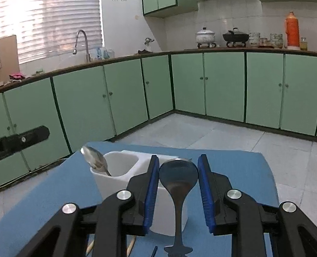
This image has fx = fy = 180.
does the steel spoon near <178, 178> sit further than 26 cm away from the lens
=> No.
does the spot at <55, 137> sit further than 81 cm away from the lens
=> Yes.
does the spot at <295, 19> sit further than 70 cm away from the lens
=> Yes.
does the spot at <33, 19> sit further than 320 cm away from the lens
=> No.
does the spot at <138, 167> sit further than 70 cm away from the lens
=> No.
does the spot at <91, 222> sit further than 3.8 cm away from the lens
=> Yes.
